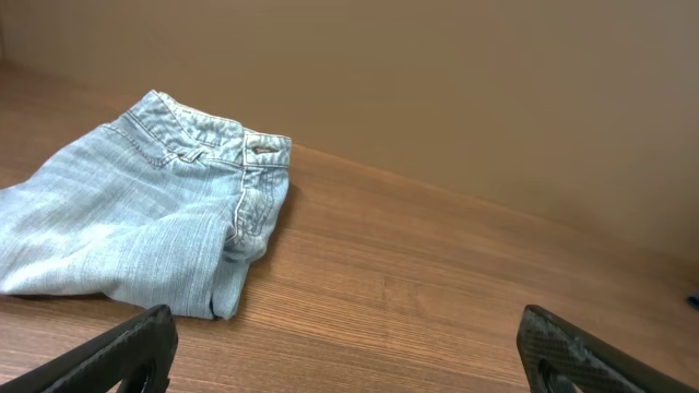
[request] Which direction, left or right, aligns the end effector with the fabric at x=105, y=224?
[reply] Left, no doubt.
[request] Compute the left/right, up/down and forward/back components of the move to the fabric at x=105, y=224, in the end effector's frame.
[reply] The gripper should go 20.8 cm left, 8.0 cm down and 18.7 cm forward.
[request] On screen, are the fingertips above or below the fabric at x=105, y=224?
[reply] In the 2D image, the fingertips are below the fabric at x=105, y=224.
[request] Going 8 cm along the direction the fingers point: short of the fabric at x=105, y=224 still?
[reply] yes
